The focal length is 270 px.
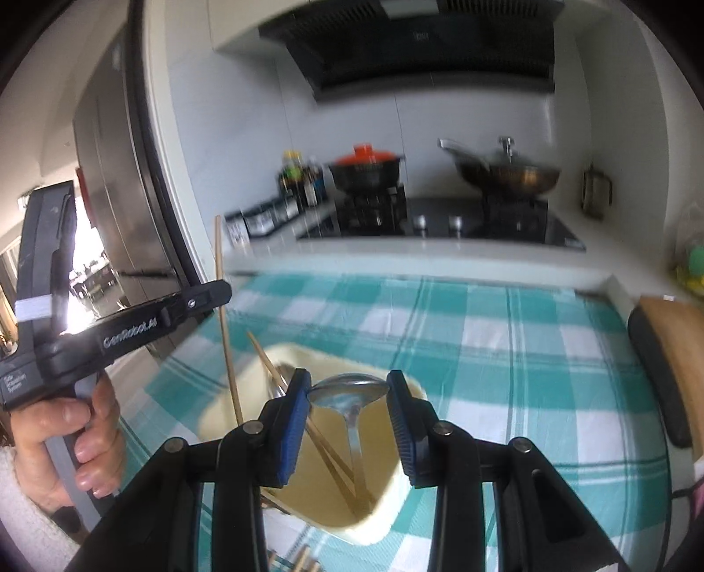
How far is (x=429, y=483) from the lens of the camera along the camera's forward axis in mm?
64

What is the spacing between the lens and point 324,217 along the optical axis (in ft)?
2.839

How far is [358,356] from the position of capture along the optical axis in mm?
399

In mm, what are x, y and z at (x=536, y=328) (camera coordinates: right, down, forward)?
(309, 41, 362)

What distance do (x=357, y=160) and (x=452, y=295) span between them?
473 millimetres

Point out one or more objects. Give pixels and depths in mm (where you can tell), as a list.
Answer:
- metal spoon (348,392): 110 mm
- checked tablecloth (506,352): 343 mm
- cream tray (379,524)

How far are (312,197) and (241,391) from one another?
0.942 meters

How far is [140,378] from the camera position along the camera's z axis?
1615mm

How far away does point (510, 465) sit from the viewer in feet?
0.192

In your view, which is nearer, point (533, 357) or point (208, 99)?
point (533, 357)

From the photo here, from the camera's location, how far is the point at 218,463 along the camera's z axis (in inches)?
2.29

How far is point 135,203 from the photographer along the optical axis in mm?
687

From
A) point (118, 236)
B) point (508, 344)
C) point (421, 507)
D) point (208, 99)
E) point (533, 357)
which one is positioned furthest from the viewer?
point (118, 236)

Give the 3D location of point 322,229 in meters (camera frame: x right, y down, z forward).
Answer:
(-0.070, -0.216, 0.764)

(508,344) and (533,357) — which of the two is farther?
(508,344)

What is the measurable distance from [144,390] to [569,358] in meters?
0.729

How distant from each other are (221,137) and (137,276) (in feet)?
2.497

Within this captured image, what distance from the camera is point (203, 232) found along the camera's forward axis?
696mm
